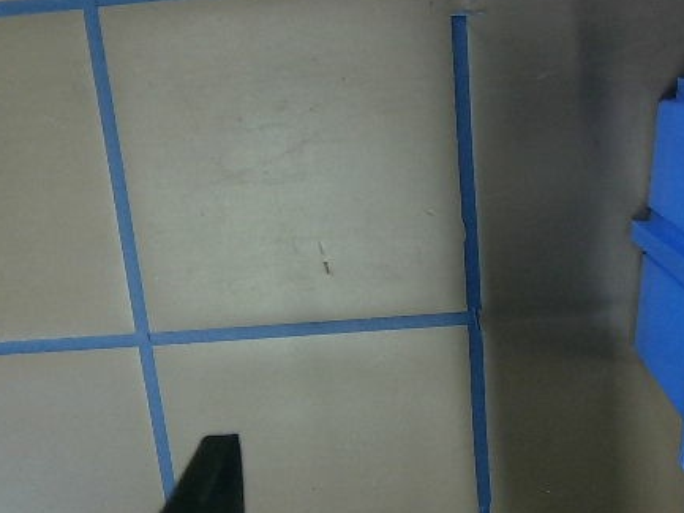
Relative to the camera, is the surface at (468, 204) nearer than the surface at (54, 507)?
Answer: yes
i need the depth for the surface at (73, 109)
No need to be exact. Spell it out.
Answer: fifty centimetres
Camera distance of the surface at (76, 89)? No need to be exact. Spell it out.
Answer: fifty centimetres
